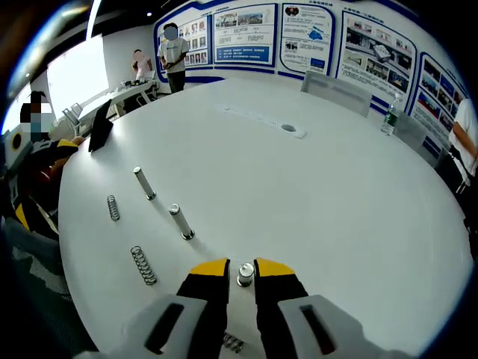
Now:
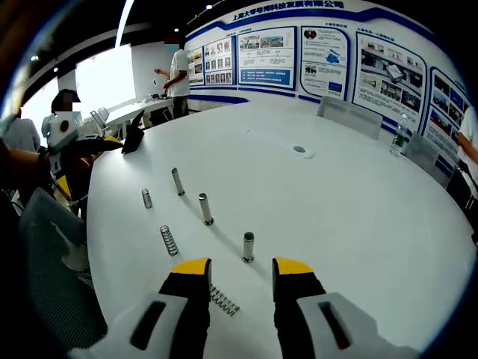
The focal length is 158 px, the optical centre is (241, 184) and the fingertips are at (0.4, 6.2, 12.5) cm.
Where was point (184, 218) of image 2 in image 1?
[158, 229]
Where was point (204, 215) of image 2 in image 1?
[181, 228]
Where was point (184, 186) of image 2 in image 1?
[156, 186]
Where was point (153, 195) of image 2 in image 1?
[120, 203]
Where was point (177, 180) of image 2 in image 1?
[143, 182]
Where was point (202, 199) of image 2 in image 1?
[175, 212]
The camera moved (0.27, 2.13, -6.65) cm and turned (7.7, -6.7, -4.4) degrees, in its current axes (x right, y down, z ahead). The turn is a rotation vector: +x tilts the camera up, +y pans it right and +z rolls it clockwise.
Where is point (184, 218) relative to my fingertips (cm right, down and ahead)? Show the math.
In image 1: (158, 229)
Lens distortion: too large to triangulate
Depth ≈ 25.2 cm
Right of the camera ≈ -9.7 cm
Down from the camera ≈ 5.7 cm
Offset = (right, down, depth) - fingertips = (-9.7, 5.7, 25.2) - (0.4, 6.2, 12.5) = (-10.1, -0.5, 12.7) cm
Between the fingers? no
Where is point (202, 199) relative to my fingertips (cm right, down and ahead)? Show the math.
In image 1: (175, 212)
Lens distortion: small
With the camera's turn undone = (175, 212) rotated by (-7.7, 6.7, 4.4) degrees = (191, 228)
Parallax in y = 228 - 199 = 29 px
Pixels from centre = 228 - 184 = 44 px
Depth = (focal length · move down - pixels from centre · move ahead) / parallax = (158 · 2.13 - 44 · (-6.65)) / 29 = (336.54 - (-292.6)) / 29 = 629.14 / 29 = 21.7 cm
Right of the camera ≈ -5.6 cm
Down from the camera ≈ 2.1 cm
Offset = (right, down, depth) - fingertips = (-5.6, 2.1, 21.7) - (0.4, 6.2, 12.5) = (-6.0, -4.1, 9.2) cm
Between the fingers? no
